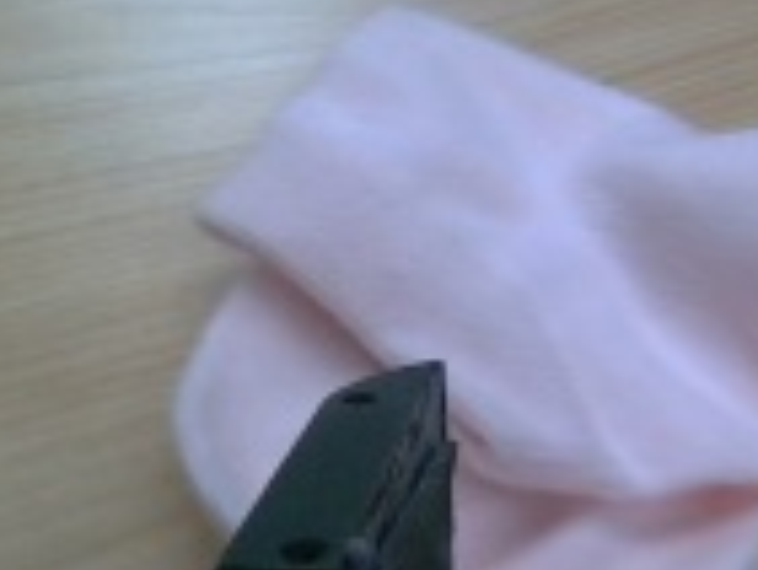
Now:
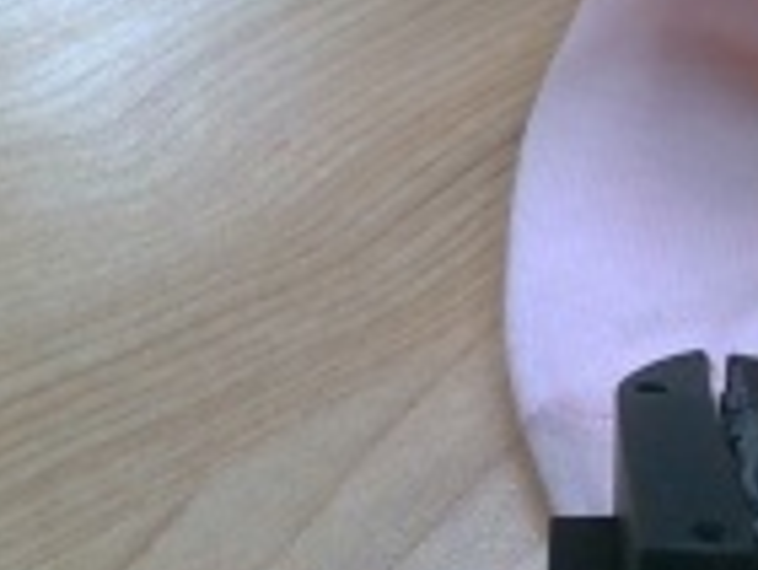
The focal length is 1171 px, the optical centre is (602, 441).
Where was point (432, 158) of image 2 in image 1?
hidden
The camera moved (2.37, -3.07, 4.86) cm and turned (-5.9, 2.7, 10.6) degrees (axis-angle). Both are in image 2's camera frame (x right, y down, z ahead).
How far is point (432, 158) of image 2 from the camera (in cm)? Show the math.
Same point in image 1: hidden, so can't triangulate
Depth ≈ 13.5 cm
